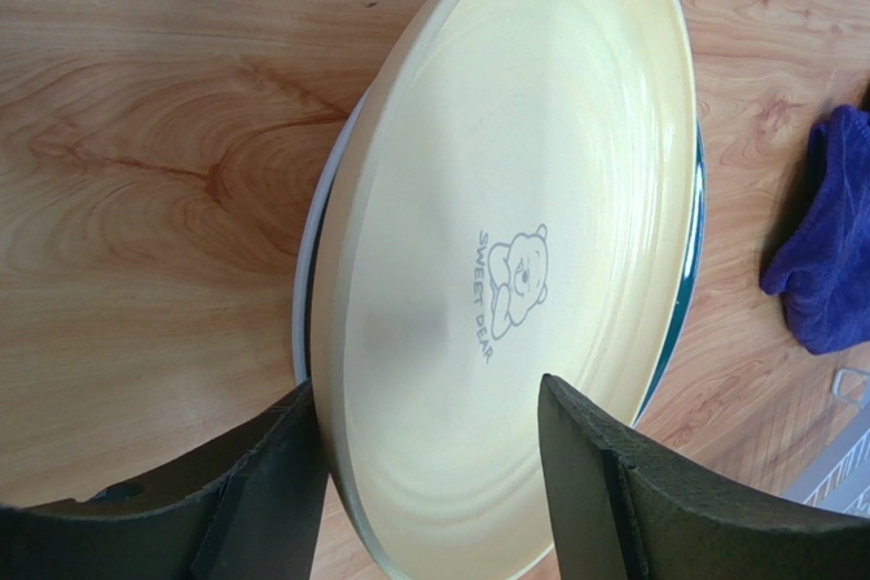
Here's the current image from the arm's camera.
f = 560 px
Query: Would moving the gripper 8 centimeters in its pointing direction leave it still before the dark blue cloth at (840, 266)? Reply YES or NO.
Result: YES
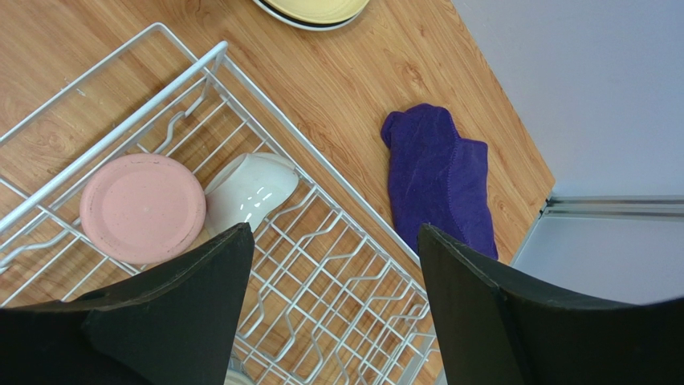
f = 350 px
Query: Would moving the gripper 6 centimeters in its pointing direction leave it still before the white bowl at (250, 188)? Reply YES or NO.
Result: YES
